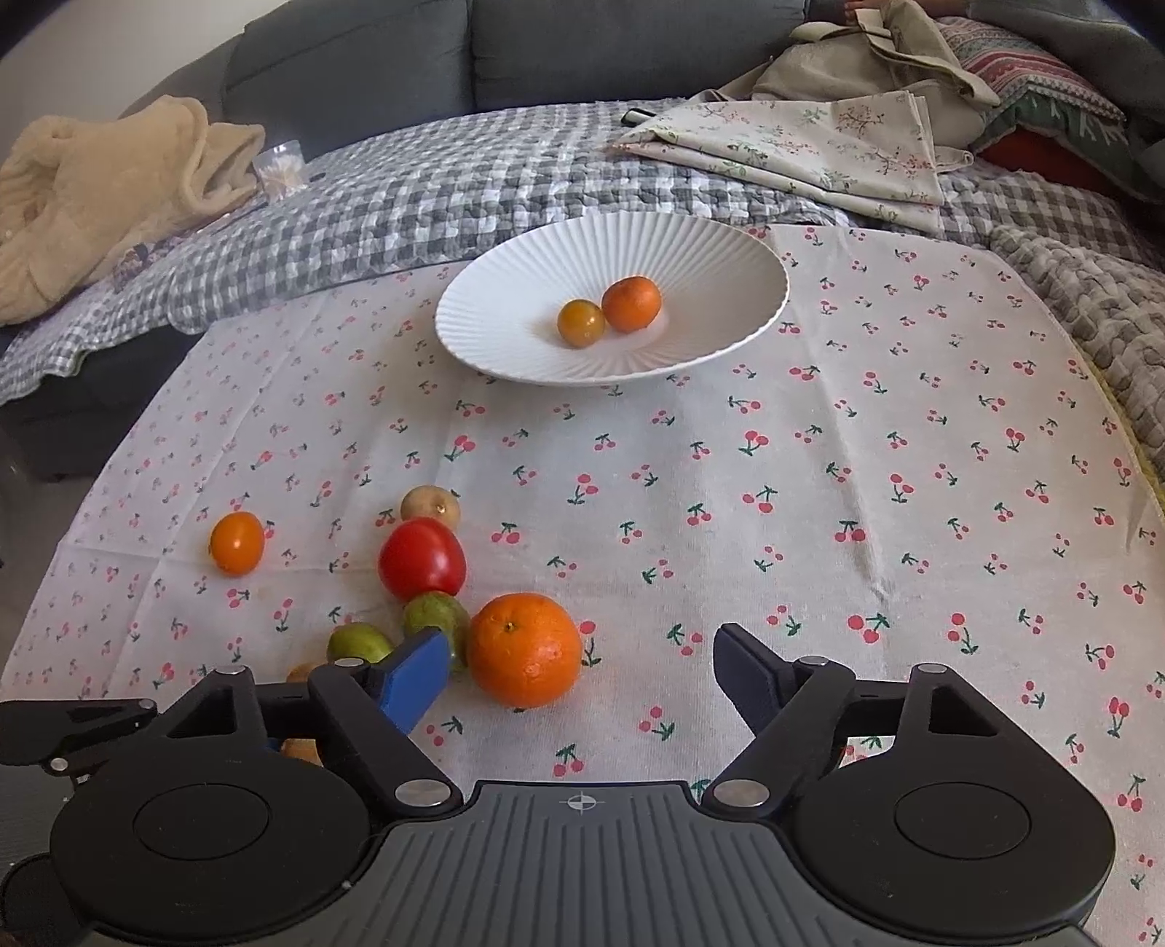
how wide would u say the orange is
roughly 0.041 meters

